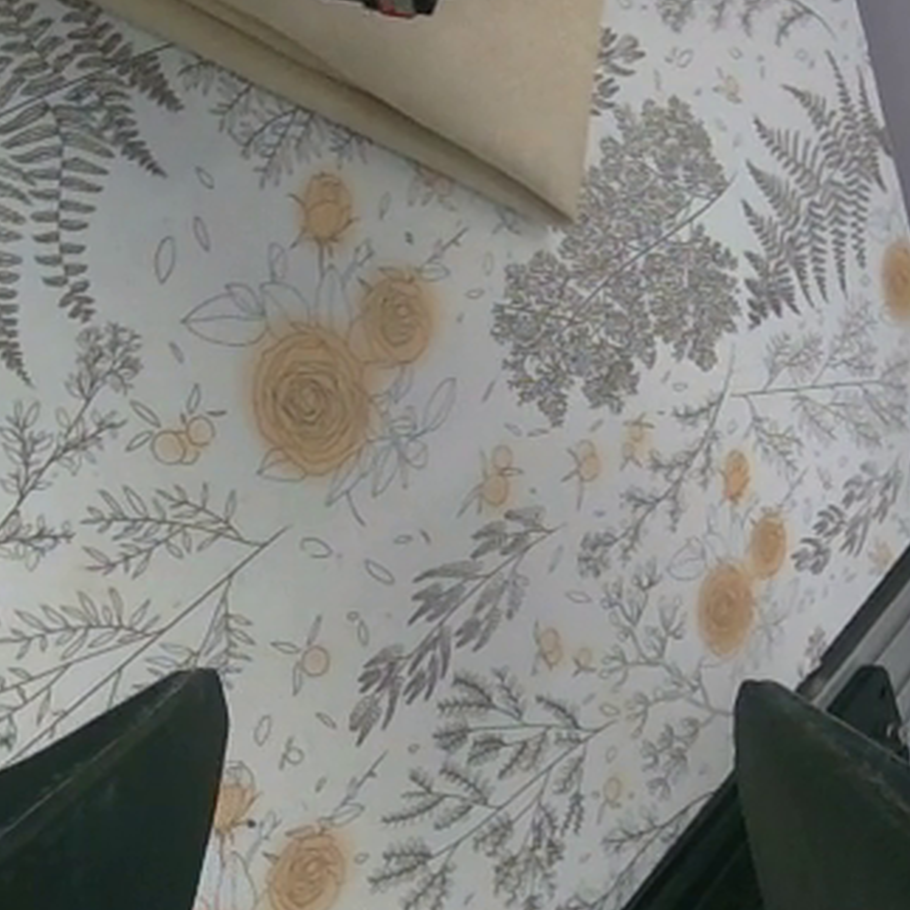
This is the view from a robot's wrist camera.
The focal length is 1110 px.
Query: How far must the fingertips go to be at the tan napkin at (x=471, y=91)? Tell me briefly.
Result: It's 25.6 cm.
